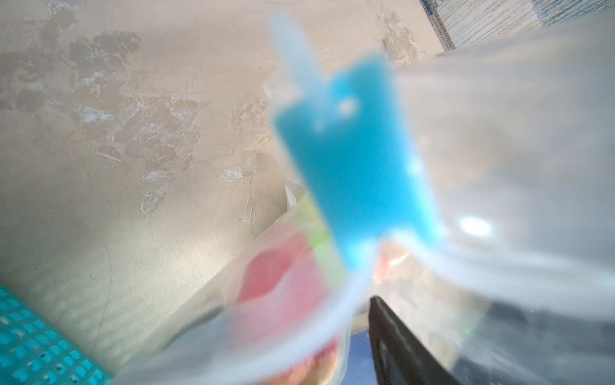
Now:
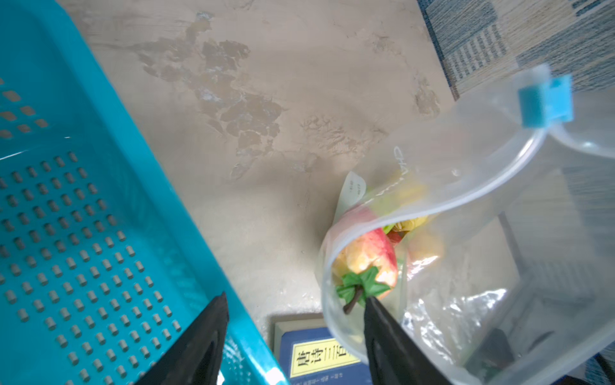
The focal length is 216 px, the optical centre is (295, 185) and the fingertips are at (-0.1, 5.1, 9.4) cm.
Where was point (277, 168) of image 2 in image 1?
[204, 183]
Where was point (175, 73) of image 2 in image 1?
[36, 98]
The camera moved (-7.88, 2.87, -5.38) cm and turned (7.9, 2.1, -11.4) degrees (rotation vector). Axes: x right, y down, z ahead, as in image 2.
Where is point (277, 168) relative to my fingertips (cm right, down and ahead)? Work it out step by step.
Same point in image 1: (204, 183)
Lens distortion: small
Corrected for the turn = (204, 183) rotated by (-7.9, -2.1, 11.4) degrees = (194, 194)
Disparity in x = 194 - 277 = -83 px
Pixels from centre = 194 - 295 = -101 px
Depth = (focal length · move right - pixels from centre · move ahead) / disparity = (216 · (-7.88) - (-101) · (-5.38)) / (-83) = (-1702.08 - 543.38) / (-83) = -2245.46 / (-83) = 27.1 cm
Right of the camera = (x - centre x) · depth / focal length = (277 - 295) · 27.1 / 216 = -2.3 cm
Down from the camera = (y - centre y) · depth / focal length = (168 - 185) · 27.1 / 216 = -2.1 cm
Offset = (right, down, depth) - fingertips = (-2.3, -2.1, 27.1) - (-0.1, 5.1, 9.4) = (-2.2, -7.2, 17.7) cm
Would the fingertips close on that exact spot? no
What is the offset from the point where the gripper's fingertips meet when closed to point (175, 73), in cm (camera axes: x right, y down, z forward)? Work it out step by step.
Same point in image 1: (36, 98)
Lens distortion: small
Corrected for the turn = (36, 98) rotated by (-7.9, -2.1, 11.4) degrees = (52, 80)
Disparity in x = 52 - 175 = -123 px
Pixels from centre = 52 - 295 = -243 px
Depth = (focal length · move right - pixels from centre · move ahead) / disparity = (216 · (-7.88) - (-243) · (-5.38)) / (-123) = (-1702.08 - 1307.34) / (-123) = -3009.42 / (-123) = 24.5 cm
Right of the camera ≈ -13.6 cm
Down from the camera ≈ -11.9 cm
Offset = (right, down, depth) - fingertips = (-13.6, -11.9, 24.5) - (-0.1, 5.1, 9.4) = (-13.5, -17.0, 15.1) cm
Would the fingertips close on that exact spot? no
